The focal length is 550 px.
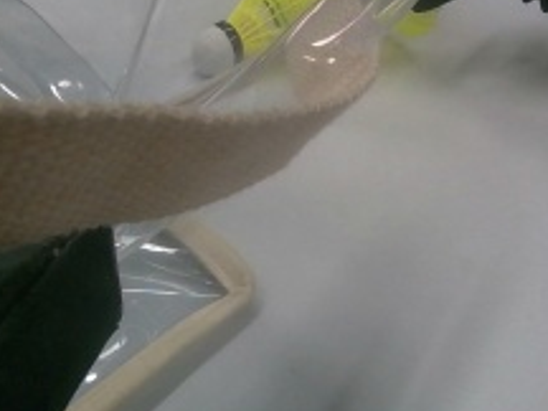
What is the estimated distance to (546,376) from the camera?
7.11 inches

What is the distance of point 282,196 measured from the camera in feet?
0.76

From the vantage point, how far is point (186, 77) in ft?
0.95

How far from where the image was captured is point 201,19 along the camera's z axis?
33.9cm

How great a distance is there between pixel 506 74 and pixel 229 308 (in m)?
0.24

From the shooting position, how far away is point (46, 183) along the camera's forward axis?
0.06 metres

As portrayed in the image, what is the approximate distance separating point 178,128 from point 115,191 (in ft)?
0.04

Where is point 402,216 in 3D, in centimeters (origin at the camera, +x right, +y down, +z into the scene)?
(5.4, 0.5, 22.8)

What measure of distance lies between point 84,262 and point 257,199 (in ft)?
0.49

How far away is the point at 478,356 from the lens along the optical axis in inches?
7.24

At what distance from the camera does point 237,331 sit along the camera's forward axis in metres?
0.18

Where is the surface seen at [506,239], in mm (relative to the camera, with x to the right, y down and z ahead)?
(98, 14, 225)

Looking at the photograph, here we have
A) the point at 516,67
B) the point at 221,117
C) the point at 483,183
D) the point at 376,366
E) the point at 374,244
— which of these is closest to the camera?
the point at 221,117

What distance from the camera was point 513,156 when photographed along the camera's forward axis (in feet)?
0.88

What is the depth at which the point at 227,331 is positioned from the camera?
18.0 centimetres

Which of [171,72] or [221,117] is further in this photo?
[171,72]

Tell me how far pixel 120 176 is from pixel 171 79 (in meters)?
0.23

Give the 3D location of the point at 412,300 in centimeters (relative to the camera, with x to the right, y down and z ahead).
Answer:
(5.0, 3.4, 19.8)

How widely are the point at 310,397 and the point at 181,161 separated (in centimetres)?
11.9

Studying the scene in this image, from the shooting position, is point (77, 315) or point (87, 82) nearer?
point (77, 315)

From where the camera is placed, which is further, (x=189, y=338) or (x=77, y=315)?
(x=189, y=338)

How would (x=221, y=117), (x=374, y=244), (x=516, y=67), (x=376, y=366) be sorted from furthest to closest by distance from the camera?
(x=516, y=67), (x=374, y=244), (x=376, y=366), (x=221, y=117)

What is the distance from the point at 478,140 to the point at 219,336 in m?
0.17
